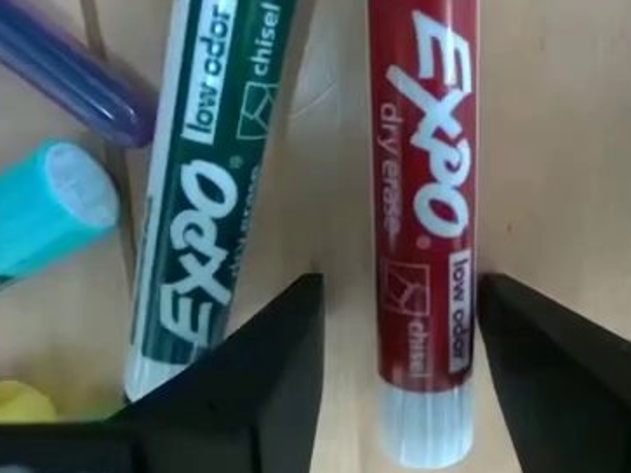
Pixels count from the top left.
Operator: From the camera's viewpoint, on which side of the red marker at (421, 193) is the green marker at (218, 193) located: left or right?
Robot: left
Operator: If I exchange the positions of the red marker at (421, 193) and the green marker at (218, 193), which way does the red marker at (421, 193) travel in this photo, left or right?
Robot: left
